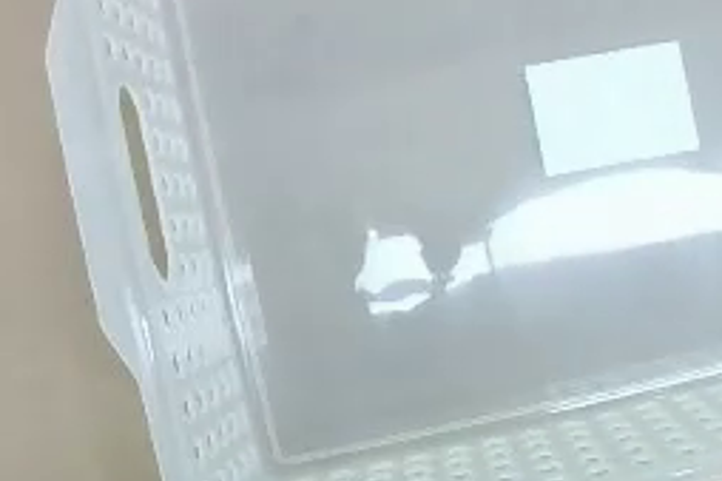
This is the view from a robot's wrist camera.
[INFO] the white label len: 5 centimetres
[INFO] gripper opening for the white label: 4 centimetres
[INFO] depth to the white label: 32 centimetres
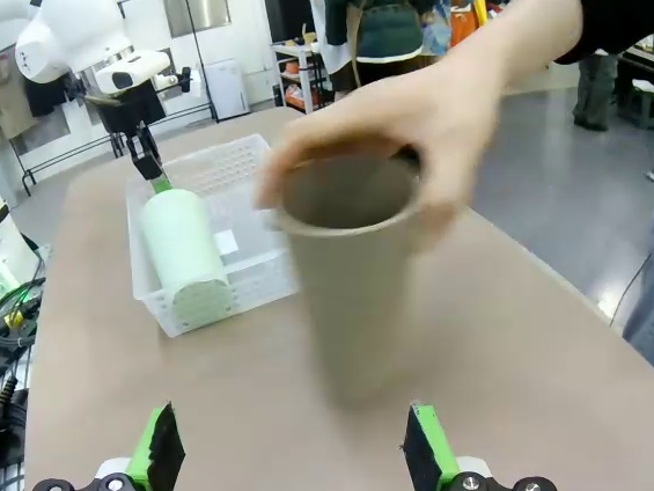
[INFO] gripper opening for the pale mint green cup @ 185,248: 7 centimetres
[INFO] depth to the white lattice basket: 62 centimetres
